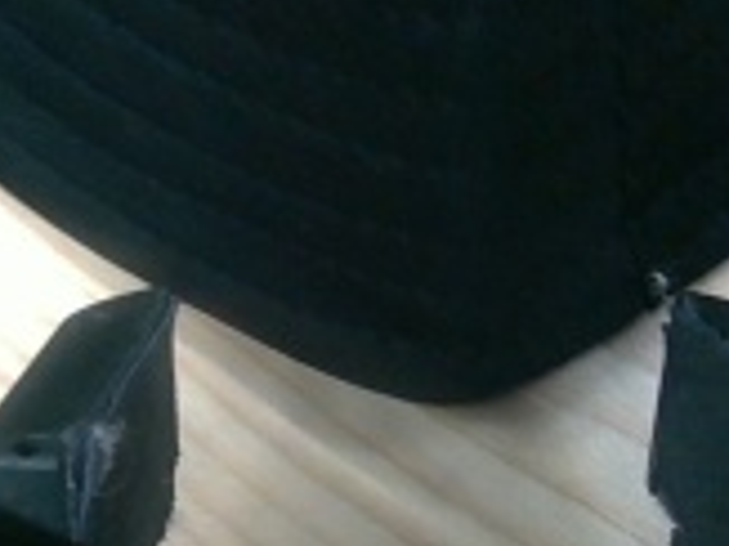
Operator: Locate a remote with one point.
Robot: The camera can't see the remote from here.
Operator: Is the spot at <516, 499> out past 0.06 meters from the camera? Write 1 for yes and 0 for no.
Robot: 1
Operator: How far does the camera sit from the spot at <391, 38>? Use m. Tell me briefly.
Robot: 0.142 meters, roughly.
